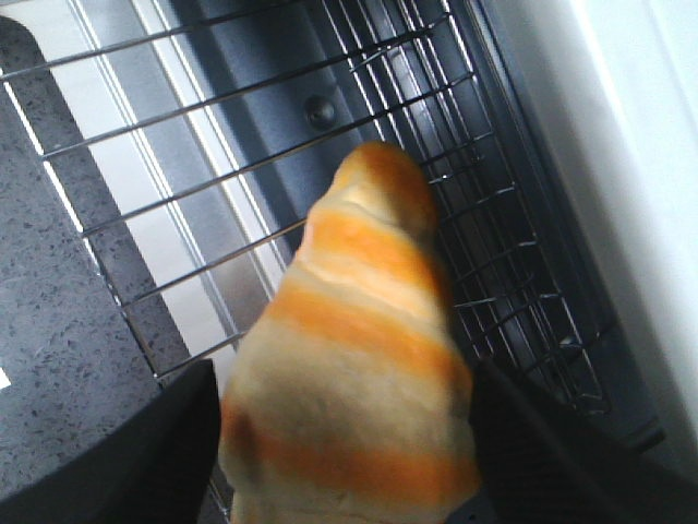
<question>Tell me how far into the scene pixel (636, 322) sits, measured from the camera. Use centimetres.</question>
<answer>Estimated at 8.4 cm.</answer>
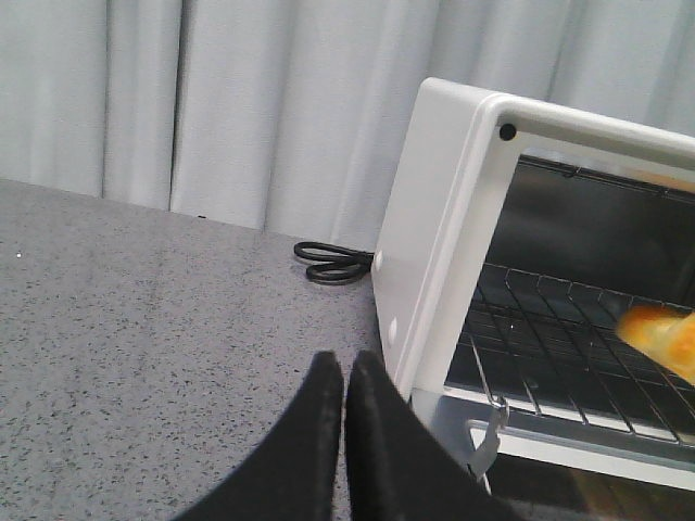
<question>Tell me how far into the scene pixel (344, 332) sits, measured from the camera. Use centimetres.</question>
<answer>Estimated at 43.2 cm.</answer>
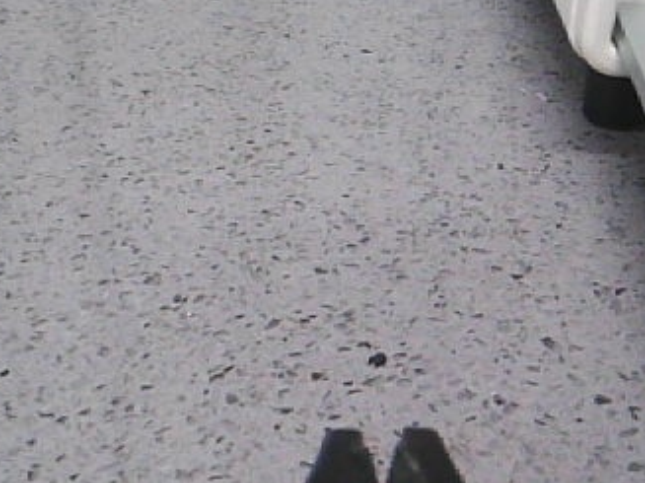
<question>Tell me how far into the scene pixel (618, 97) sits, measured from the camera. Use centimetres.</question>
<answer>Estimated at 26.4 cm.</answer>
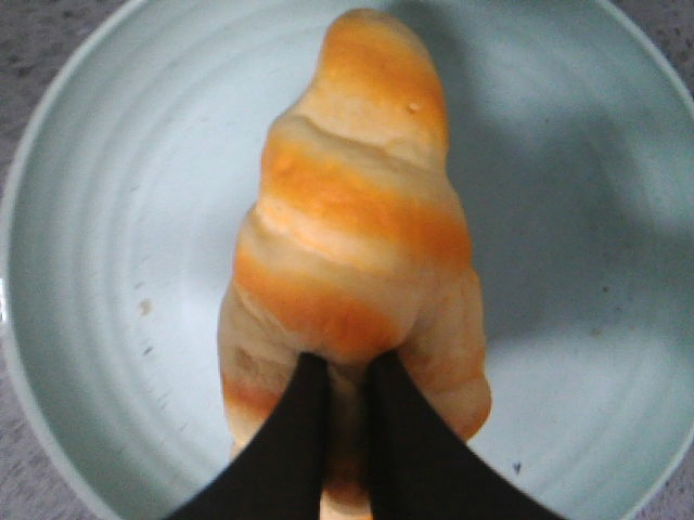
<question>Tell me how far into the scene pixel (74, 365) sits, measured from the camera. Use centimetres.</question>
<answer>Estimated at 16.4 cm.</answer>
